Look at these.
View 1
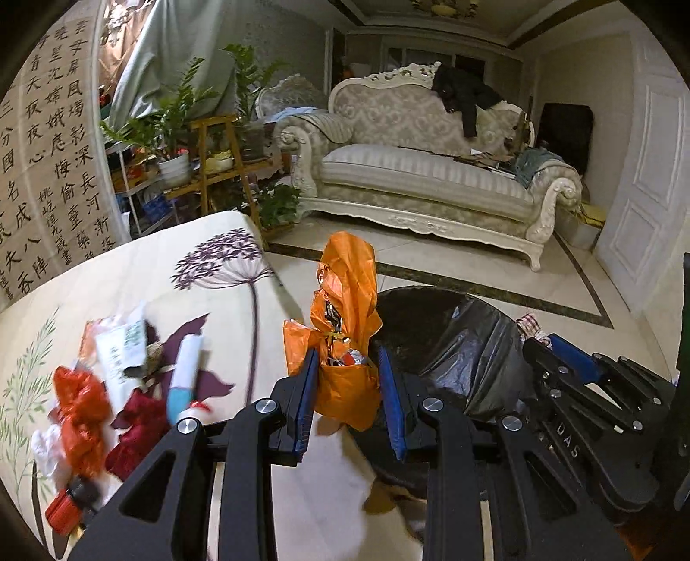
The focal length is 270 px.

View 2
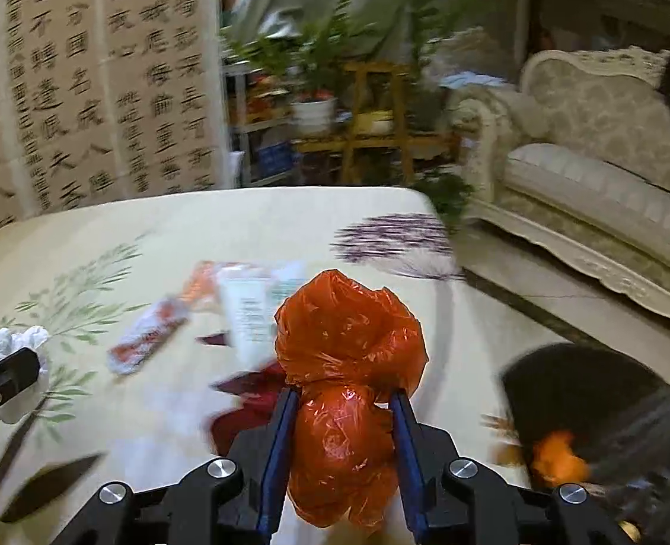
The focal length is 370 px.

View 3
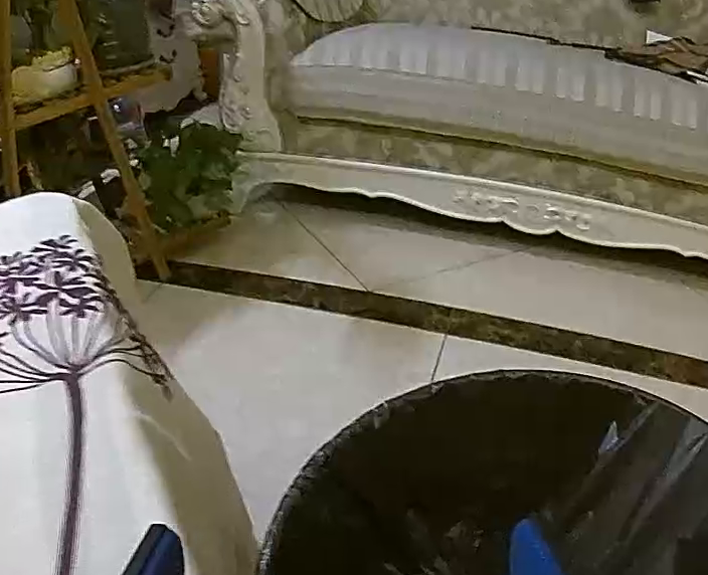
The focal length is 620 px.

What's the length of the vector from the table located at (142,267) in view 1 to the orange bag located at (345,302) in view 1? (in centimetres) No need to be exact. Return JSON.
{"answer_cm": 30}
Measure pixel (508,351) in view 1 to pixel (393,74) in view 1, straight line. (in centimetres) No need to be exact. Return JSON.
{"answer_cm": 223}
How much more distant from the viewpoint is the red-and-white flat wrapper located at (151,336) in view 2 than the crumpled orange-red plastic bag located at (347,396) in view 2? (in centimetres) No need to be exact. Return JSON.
{"answer_cm": 12}
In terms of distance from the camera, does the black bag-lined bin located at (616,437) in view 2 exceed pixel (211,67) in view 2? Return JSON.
{"answer": false}
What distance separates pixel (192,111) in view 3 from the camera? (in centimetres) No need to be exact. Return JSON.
{"answer_cm": 255}
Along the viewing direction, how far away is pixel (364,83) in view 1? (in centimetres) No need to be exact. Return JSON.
{"answer_cm": 163}
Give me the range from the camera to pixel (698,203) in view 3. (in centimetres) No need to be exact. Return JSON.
{"answer_cm": 132}
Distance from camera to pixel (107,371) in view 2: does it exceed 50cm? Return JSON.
{"answer": false}
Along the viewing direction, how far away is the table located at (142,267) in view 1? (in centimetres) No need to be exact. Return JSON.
{"answer_cm": 27}
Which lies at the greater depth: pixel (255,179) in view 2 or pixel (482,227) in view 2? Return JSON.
{"answer": "pixel (482,227) in view 2"}
